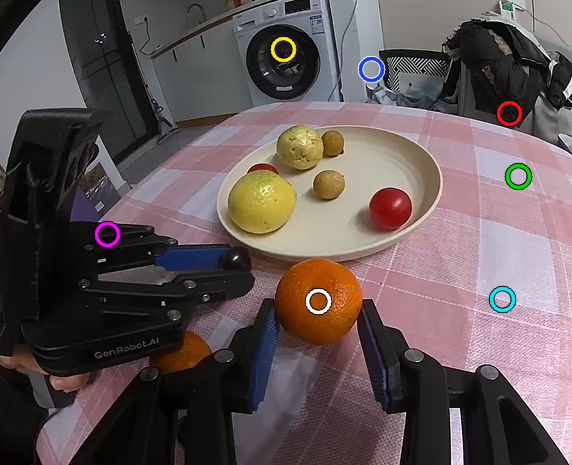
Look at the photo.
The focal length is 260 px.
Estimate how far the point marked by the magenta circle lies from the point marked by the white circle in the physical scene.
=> That's roughly 14.7 cm.
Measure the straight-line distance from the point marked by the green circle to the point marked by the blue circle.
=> They're about 135.5 cm apart.
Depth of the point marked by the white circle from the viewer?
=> Close to 10.3 cm.
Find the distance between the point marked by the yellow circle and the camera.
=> Somewhere near 129.0 cm.
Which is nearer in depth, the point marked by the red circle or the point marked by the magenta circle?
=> The point marked by the magenta circle is nearer the lens.
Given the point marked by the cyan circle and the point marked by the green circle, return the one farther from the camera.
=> The point marked by the green circle lies farther out.
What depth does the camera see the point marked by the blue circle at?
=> I'd estimate 120.4 cm.
